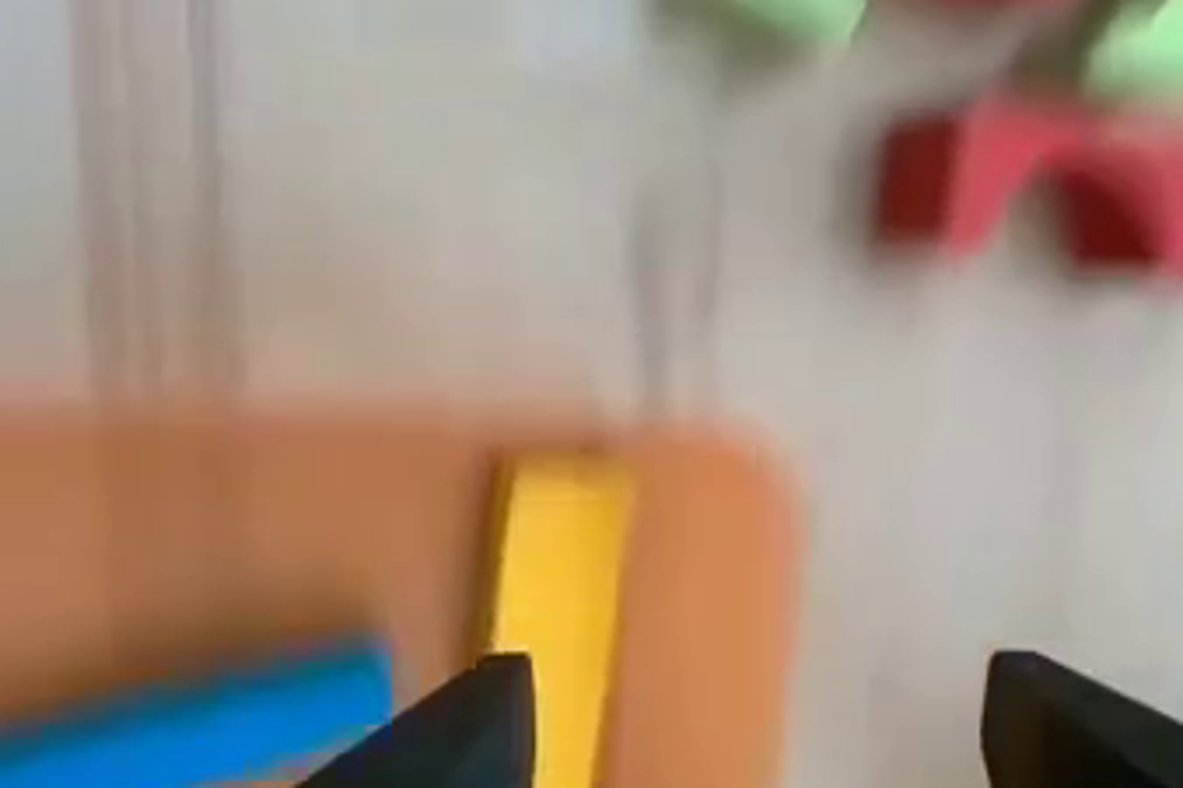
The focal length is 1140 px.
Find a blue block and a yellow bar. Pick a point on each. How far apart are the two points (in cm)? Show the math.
Blue block: at (68, 772), depth ≈ 20.1 cm
Yellow bar: at (568, 495), depth ≈ 22.3 cm
Gap in the image plane ≈ 10.0 cm
Depth gap = 22.3 - 20.1 = 2.2 cm
Distance = √(gap in the image plane² + depth gap²) = √(10.0² + 2.2²) = 10.2 cm
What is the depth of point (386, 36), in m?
0.208
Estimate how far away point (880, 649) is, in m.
0.268
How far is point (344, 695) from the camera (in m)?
0.215
